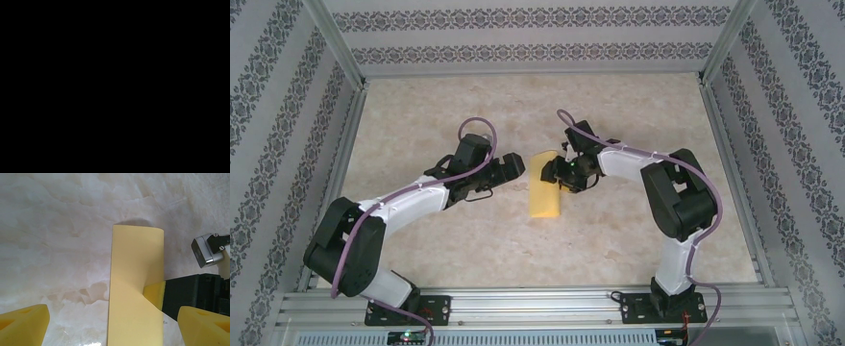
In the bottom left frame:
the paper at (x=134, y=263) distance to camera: 8.7 inches
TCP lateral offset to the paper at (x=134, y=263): right: 1.3 inches
